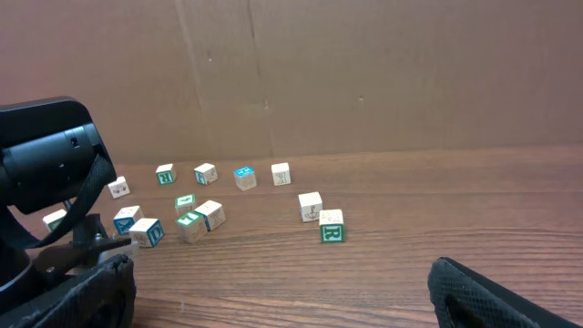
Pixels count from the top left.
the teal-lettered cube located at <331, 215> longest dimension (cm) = 4.2
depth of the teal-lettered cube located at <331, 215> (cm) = 38.6
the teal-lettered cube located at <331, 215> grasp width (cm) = 3.0
